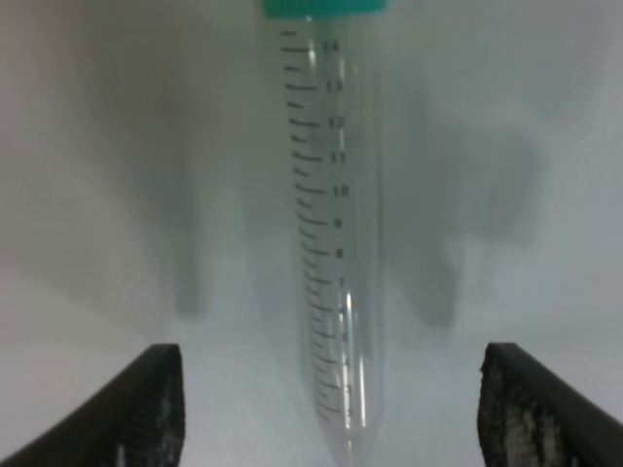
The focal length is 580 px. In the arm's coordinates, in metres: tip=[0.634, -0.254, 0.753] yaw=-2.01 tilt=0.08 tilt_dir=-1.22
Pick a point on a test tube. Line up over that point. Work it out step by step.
Test tube: at (331, 244)
Going straight down, the gripper lands at: (321, 324)
Error right in the image ≈ 0.002 m
Error up in the image ≈ 0.021 m
Image right, in the arm's axes = (cos(yaw), sin(yaw)) = (cos(-2.01), sin(-2.01)) = (-0.425, -0.905)
Image up, in the arm's axes = (-sin(yaw), cos(yaw)) = (0.905, -0.425)
Move = error right × image right + error up × image up = 0.002 × (-0.425, -0.905) + 0.021 × (0.905, -0.425) = (0.018, -0.011) m
New position = tip + move = (0.634, -0.254) + (0.018, -0.011) = (0.652, -0.265) m
Length of the move = √(0.018² + (-0.011)²) = 0.021 m
Already lined up (within 0.02 m)? 0.021 ≥ 0.02, so no
